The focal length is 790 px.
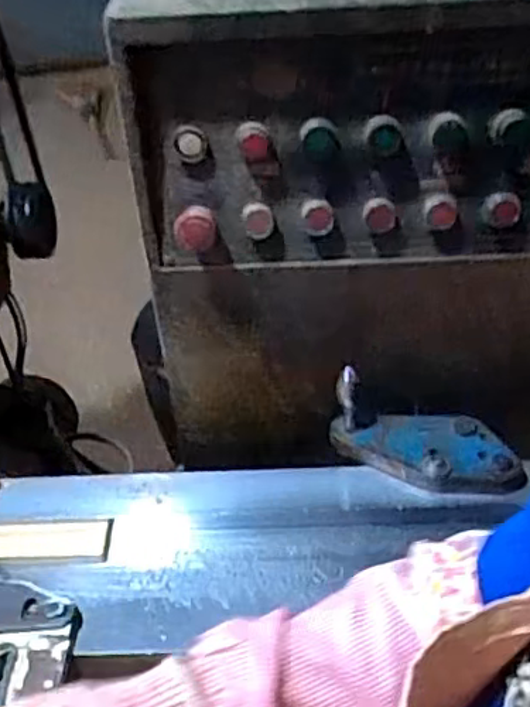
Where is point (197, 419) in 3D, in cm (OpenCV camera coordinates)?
(-7.7, 7.6, 90.0)

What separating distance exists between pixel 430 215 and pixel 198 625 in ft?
1.377

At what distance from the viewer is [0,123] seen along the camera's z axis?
1.014 meters

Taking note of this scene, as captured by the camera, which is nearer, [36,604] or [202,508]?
[36,604]

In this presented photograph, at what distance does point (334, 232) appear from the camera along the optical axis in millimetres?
718

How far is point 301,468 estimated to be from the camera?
802 mm

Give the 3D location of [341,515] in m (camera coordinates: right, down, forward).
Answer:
(0.075, 0.159, 0.767)

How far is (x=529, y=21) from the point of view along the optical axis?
1.985 ft

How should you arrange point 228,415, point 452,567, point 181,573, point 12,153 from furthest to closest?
point 12,153, point 228,415, point 181,573, point 452,567

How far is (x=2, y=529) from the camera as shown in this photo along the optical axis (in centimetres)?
78.3

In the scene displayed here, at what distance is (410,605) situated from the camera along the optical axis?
456mm

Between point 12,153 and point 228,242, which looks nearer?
point 228,242

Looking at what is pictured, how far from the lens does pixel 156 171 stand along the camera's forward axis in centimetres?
70.7

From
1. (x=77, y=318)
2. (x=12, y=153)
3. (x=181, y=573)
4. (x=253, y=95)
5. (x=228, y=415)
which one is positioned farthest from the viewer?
(x=77, y=318)

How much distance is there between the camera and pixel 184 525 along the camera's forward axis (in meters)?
0.775

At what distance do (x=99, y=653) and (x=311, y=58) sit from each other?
533mm

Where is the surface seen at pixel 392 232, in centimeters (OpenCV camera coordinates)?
(11.3, -10.6, 71.7)

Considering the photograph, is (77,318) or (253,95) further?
(77,318)

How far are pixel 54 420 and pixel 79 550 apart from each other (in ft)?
1.953

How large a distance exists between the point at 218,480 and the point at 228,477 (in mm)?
11

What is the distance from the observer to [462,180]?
2.258 ft

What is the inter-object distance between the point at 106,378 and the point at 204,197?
1.566m

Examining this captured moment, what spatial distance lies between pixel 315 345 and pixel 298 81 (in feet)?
0.913
